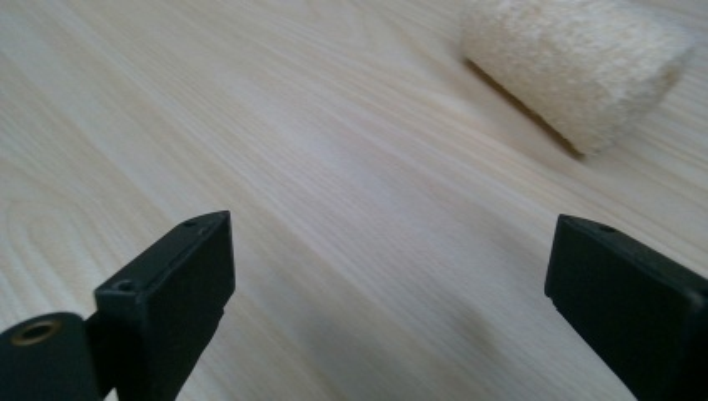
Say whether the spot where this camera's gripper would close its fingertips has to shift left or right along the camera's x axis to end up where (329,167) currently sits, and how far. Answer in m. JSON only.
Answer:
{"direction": "left", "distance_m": 0.019}

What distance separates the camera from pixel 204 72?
0.181 m

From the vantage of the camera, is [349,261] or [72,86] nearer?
[349,261]

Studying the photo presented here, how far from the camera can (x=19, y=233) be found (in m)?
0.139

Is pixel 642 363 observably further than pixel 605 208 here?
No

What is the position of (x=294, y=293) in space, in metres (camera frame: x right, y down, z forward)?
(-0.021, 0.033, 0.127)

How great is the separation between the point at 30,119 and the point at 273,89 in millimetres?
112

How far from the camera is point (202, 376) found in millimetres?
114

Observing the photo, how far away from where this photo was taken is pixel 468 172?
0.151 metres

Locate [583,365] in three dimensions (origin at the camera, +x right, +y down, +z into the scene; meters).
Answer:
(0.074, 0.053, 0.115)

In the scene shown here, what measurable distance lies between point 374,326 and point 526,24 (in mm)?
126

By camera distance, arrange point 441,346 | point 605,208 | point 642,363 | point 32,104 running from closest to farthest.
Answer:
point 642,363 < point 441,346 < point 605,208 < point 32,104

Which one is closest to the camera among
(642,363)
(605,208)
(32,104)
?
(642,363)

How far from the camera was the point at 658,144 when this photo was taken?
0.520ft

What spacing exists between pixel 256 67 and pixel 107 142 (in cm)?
7.6

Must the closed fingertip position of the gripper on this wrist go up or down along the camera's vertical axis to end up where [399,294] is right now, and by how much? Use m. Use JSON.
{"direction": "down", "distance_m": 0.026}

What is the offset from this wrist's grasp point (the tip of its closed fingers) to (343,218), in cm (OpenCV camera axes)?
(-1.3, 0.0, 2.9)

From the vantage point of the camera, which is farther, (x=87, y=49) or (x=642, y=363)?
(x=87, y=49)

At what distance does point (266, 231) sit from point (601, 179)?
138 millimetres

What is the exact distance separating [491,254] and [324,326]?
0.065 metres

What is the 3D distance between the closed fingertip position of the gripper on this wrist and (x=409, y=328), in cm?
3.9

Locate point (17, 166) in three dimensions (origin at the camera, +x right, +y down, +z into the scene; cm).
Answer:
(-14.4, -1.5, 15.4)

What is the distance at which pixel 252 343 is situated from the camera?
0.119 m

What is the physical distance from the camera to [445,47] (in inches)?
7.43

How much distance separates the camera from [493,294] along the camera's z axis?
0.126 meters

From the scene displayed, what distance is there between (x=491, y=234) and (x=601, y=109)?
5.7 cm

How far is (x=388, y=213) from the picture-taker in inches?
5.59
